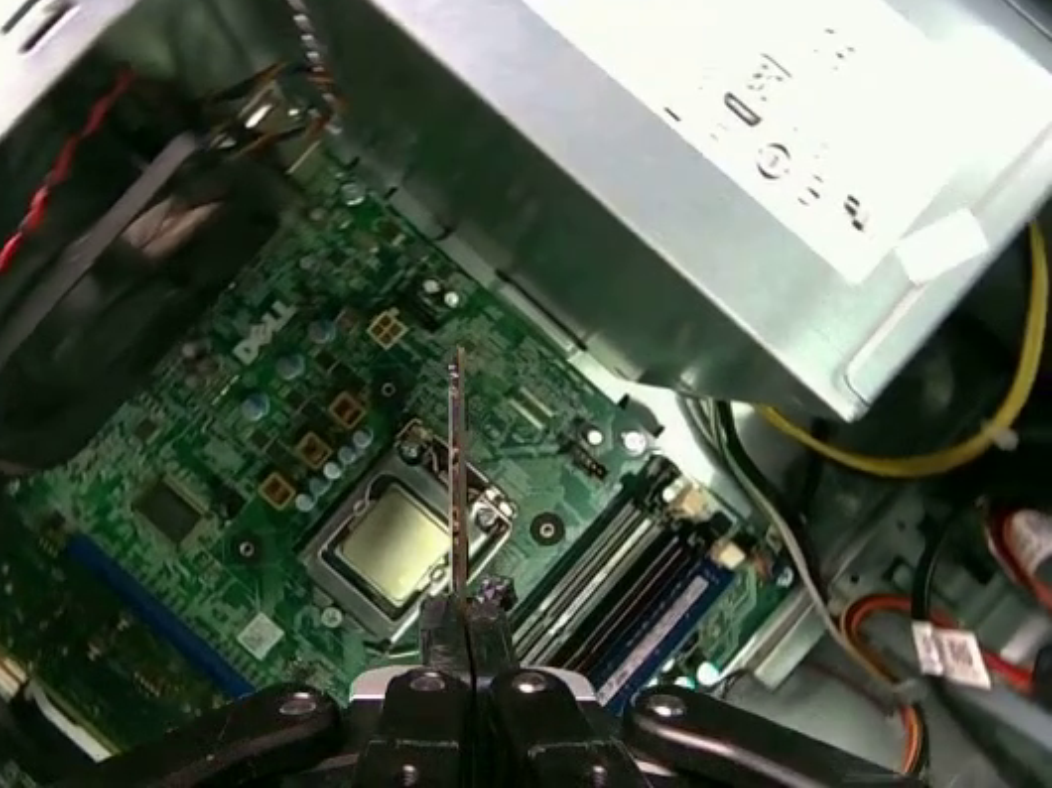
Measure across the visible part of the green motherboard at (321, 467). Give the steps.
Actual size ≈ 18.4 cm
Opposite edges: (56, 702), (509, 303)
Apparent size = sqrt((509 - 56)^2 + (702 - 303)^2) = 604 px
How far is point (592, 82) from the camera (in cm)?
13.9
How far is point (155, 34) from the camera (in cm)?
16.1
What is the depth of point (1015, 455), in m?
0.26
